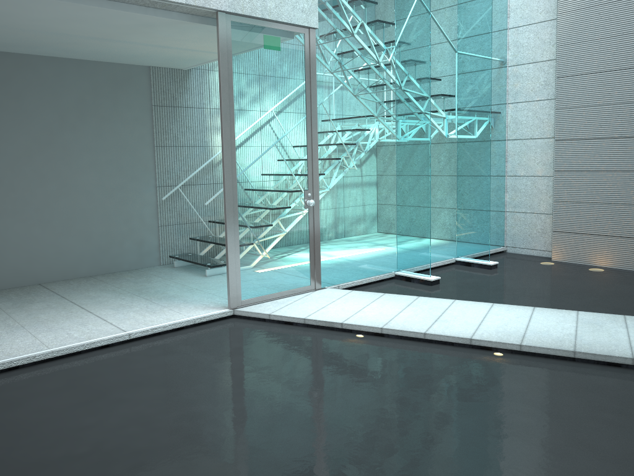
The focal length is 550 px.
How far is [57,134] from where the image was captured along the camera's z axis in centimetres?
491

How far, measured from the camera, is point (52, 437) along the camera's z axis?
7.35ft

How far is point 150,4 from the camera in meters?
3.49

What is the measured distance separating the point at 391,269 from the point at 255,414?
281cm

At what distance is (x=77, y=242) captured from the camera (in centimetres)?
509

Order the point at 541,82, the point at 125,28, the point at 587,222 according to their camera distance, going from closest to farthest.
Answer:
the point at 125,28, the point at 587,222, the point at 541,82

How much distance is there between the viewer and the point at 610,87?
203 inches

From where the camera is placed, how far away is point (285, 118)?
13.5 ft

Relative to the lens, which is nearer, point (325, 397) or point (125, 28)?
point (325, 397)

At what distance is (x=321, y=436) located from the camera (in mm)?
2198

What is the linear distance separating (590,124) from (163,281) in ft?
14.1

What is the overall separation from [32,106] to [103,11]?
69.1 inches

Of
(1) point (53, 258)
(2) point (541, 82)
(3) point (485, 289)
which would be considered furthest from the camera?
(2) point (541, 82)

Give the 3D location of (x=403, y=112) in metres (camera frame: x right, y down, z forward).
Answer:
(0.76, -0.94, 4.85)

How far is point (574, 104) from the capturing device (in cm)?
541

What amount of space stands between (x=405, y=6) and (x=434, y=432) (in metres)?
3.70

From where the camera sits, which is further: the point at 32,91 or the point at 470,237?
the point at 470,237

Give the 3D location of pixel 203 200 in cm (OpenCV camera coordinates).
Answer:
(-122, -20, 591)

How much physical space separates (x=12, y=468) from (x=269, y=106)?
2747mm

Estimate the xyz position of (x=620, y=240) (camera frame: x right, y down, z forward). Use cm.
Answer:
(288, 20, 520)

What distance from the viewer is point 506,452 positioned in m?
2.04

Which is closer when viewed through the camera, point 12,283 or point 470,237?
point 12,283

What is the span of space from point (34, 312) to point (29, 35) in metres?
2.03
